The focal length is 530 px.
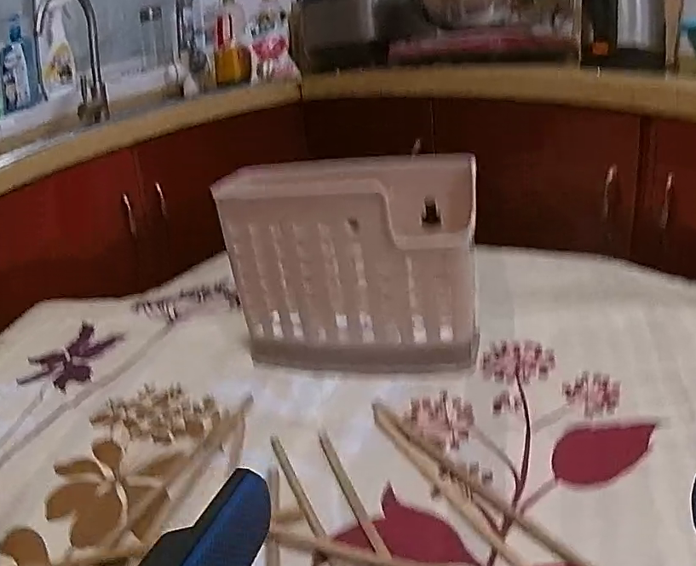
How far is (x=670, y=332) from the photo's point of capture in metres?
0.373

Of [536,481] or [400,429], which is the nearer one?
[536,481]

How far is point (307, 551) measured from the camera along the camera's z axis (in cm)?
25.4

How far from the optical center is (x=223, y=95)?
966 millimetres

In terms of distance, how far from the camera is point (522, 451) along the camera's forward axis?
0.960 feet

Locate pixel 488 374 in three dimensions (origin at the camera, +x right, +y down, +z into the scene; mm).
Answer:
(102, 67, 368)

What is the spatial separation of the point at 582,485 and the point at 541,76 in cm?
56.5

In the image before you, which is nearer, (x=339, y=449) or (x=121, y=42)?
(x=339, y=449)

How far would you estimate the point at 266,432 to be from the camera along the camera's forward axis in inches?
13.79

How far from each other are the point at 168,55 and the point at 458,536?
152.6cm

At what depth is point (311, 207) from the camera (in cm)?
34.5

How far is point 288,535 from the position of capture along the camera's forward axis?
0.865 ft

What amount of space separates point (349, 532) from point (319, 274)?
0.574 feet

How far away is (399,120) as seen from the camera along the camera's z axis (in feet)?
2.895

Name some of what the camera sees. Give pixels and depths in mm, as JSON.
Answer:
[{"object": "utensil holder", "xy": [352, 274], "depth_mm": 359}]

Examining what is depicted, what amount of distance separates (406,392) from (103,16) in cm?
156.1

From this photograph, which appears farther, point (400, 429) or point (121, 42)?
point (121, 42)

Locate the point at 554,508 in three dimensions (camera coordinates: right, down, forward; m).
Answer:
(0.107, 0.122, 0.248)
